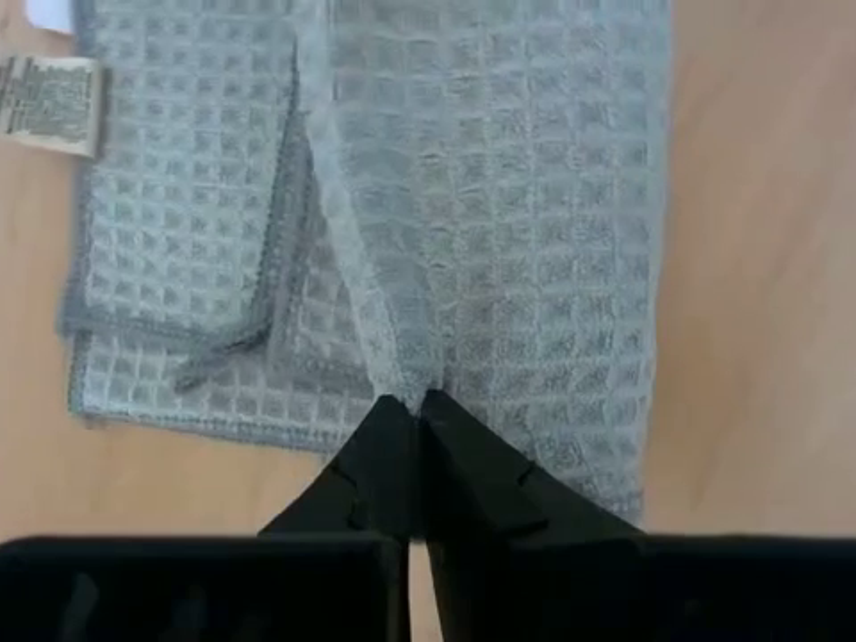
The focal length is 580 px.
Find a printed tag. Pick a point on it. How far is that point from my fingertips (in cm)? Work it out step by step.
Where the fingertips would meet: pixel (400, 427), depth ~ 11.0 cm
Printed tag: pixel (41, 98), depth ~ 16.0 cm
Forward = object depth - fingertip depth = 16.0 - 11.0 = 5.0 cm
Right of the fingertips ~ -9.5 cm
Down from the fingertips ~ -8.2 cm
Straight-line distance = sqrt(forward**2 + right**2 + down**2) = sqrt(5.0**2 + (-9.5)**2 + (-8.2)**2) = 13.5 cm
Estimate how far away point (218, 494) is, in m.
0.156
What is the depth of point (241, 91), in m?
0.146
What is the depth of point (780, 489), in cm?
12.2
